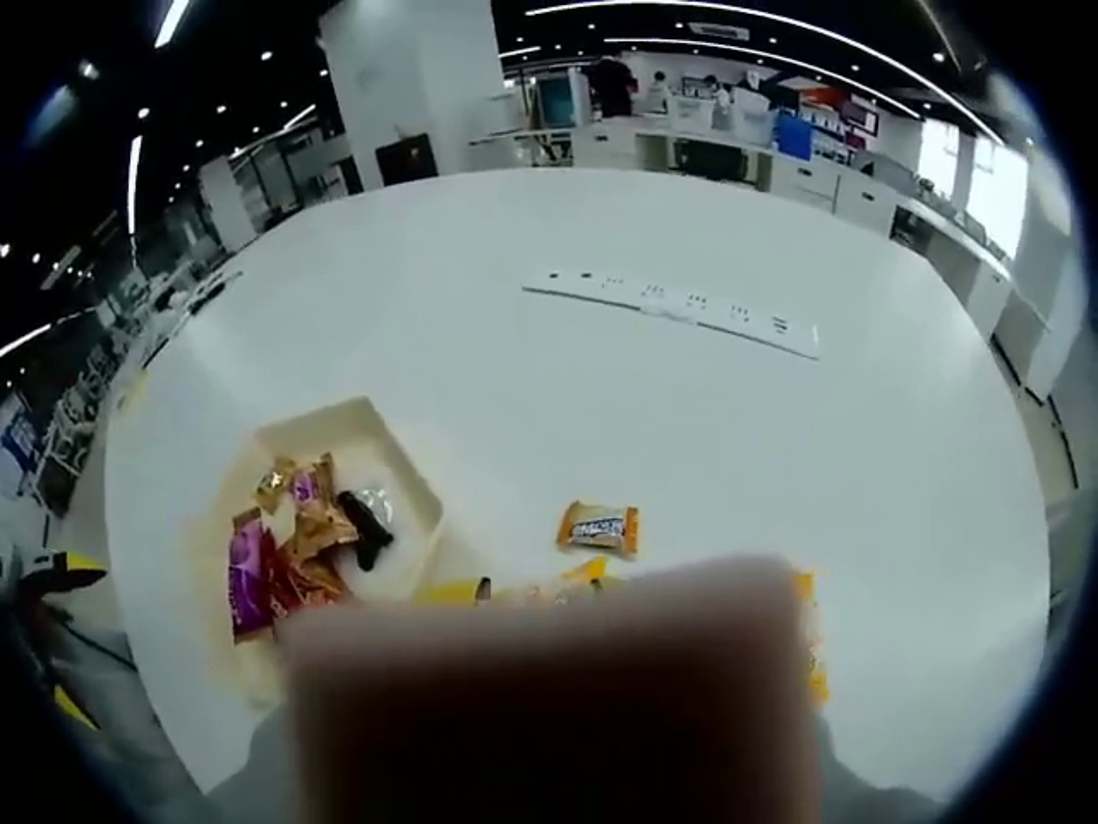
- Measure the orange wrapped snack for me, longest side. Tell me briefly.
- Around 4.1 cm, longest side.
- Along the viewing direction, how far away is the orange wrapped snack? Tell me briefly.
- Close to 17.8 cm.
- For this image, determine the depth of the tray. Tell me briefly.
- About 21.0 cm.
